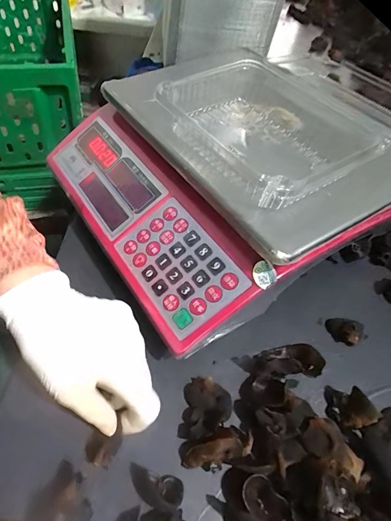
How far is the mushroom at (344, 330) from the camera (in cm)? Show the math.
Opposite edges: (324, 326), (365, 335)
Physical size ≈ 4.0 cm
Apparent size = √((365 - 324)² + (335 - 326)²) = 42 px
Focal length ≈ 330 px
Depth = focal length × physical size / apparent size = 330 × 4.0 / 42 = 31.4 cm
